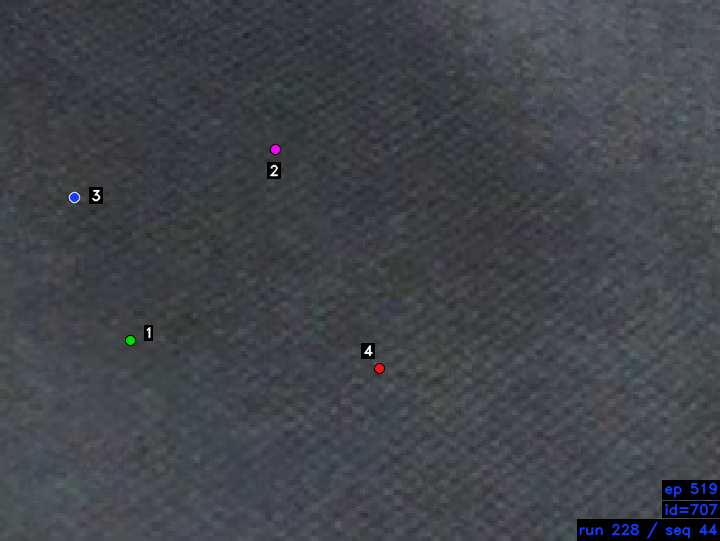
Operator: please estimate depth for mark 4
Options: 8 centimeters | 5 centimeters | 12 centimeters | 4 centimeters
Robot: 12 centimeters
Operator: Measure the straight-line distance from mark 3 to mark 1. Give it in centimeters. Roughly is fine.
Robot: 1 centimeter.
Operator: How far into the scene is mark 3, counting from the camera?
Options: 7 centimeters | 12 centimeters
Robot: 12 centimeters
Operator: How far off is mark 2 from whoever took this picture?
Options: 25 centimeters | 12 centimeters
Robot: 12 centimeters
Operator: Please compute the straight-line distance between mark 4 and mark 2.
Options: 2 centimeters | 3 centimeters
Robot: 2 centimeters
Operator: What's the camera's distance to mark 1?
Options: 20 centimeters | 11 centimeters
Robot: 11 centimeters
